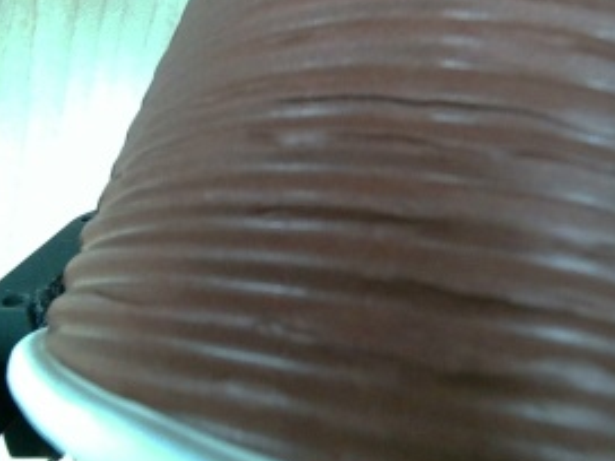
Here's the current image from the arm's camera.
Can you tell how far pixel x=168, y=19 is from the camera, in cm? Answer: 16.0 cm
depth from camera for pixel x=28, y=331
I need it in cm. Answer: 6.7 cm
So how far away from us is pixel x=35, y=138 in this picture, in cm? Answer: 15.2 cm
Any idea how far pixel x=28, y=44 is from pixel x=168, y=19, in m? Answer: 0.045 m
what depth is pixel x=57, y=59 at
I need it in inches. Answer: 6.1 in
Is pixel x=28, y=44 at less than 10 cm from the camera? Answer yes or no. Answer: no
